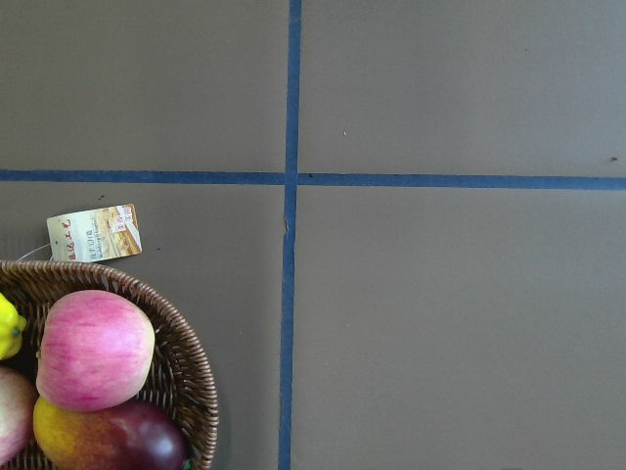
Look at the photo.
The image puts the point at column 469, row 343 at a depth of 0.368 metres.
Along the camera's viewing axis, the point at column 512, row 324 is 0.366 metres out.
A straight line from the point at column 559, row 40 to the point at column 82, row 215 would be 0.412 metres long.
